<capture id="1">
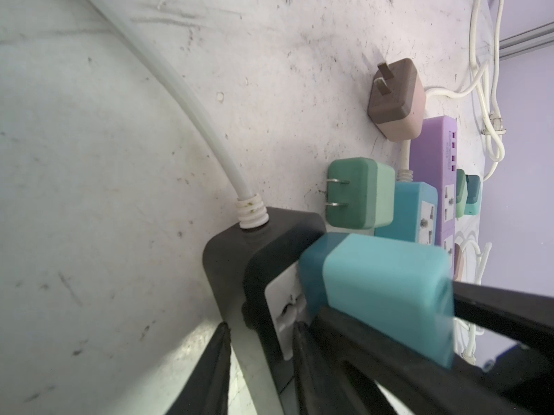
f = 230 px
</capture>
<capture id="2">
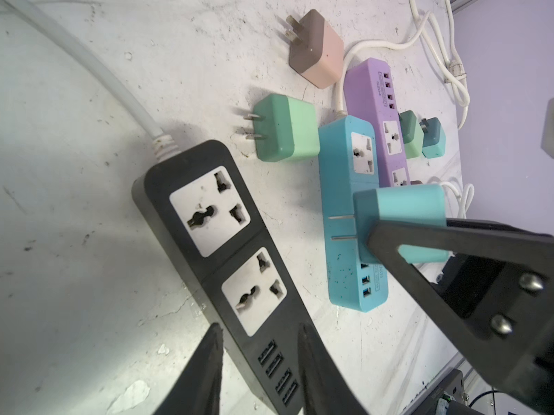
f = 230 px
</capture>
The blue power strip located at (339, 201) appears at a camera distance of twenty-one centimetres.
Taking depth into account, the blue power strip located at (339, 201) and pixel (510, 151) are fifty-six centimetres apart.
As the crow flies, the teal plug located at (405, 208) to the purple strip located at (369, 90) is sixteen centimetres.
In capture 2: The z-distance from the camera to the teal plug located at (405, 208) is thirteen centimetres.
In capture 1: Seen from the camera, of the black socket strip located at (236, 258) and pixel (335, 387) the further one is the black socket strip located at (236, 258).
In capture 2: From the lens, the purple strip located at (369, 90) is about twenty-four centimetres away.
